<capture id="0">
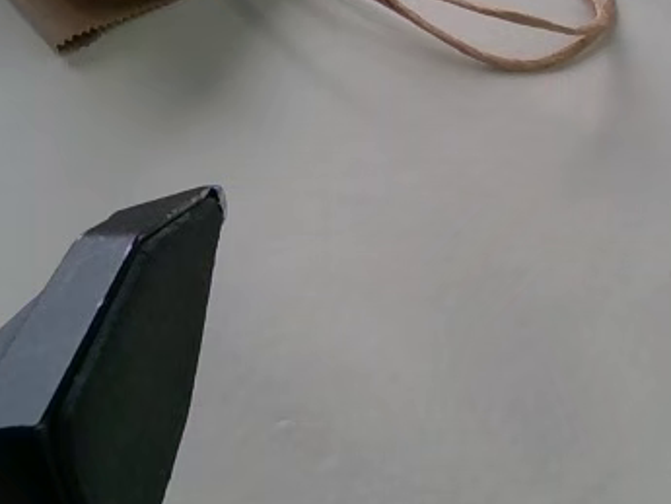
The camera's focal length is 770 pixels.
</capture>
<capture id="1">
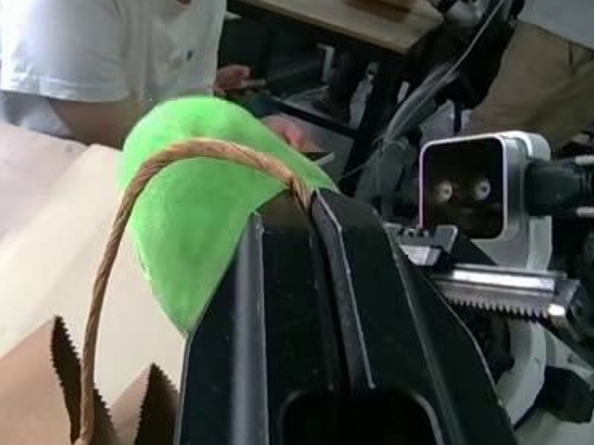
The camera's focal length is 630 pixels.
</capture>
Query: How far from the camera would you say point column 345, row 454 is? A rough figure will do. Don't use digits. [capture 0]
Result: One hundred thirty-nine millimetres
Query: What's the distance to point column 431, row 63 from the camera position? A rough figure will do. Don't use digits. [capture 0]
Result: One hundred ninety millimetres
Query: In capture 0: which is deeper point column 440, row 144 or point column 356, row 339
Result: Point column 440, row 144
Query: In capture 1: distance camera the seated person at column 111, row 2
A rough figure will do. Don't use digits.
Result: Seven hundred fifty-eight millimetres
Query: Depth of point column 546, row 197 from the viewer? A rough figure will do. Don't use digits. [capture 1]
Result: Two hundred twenty-eight millimetres
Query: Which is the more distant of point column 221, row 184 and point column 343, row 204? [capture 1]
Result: Point column 221, row 184
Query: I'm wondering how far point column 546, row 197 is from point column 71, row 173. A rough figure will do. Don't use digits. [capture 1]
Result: Four hundred seventy-six millimetres
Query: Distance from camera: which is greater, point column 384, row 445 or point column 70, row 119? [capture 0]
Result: Point column 70, row 119
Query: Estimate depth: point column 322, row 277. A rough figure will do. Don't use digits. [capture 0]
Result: One hundred fifty-eight millimetres
